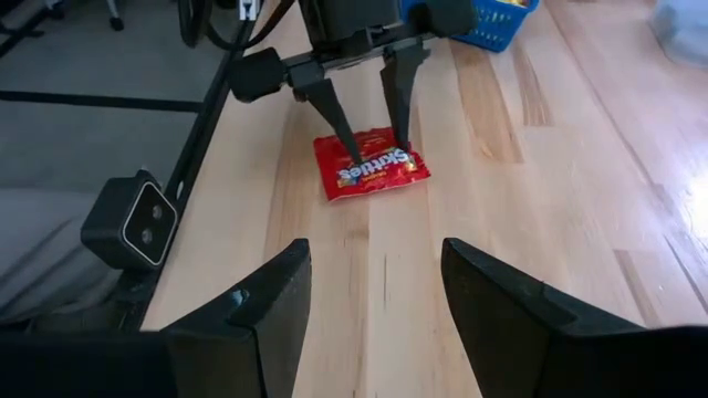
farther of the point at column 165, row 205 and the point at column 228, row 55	The point at column 228, row 55
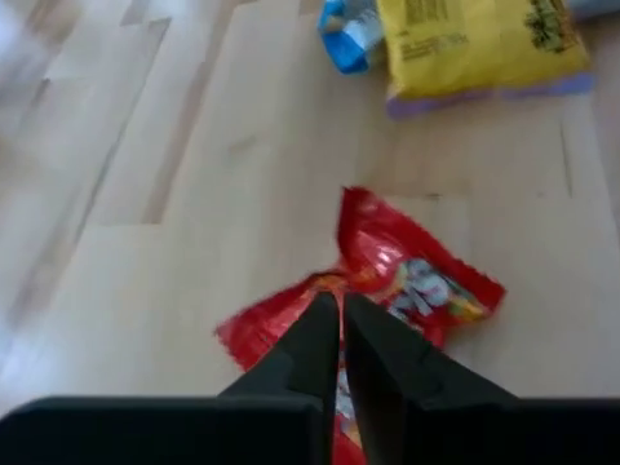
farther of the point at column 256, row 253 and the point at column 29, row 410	The point at column 256, row 253
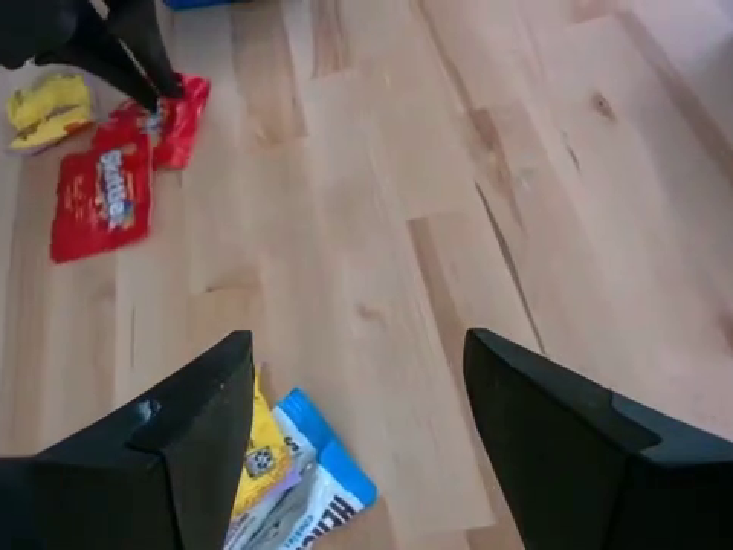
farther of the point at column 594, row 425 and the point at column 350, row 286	The point at column 350, row 286
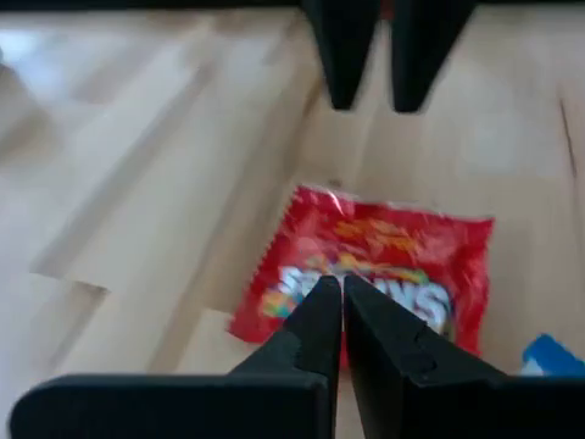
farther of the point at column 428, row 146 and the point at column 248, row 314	The point at column 428, row 146
